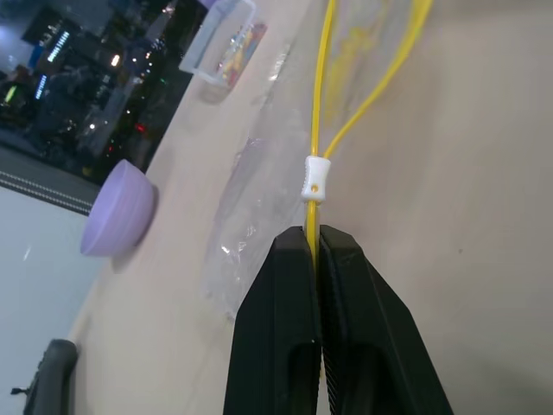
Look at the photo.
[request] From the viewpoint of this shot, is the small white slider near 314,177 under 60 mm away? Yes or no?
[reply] No
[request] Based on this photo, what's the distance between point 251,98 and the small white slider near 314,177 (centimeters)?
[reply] 28.2 cm
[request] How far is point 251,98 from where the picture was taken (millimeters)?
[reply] 354 mm
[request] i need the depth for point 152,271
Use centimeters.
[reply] 36.2 cm
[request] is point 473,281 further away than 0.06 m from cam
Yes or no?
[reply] Yes
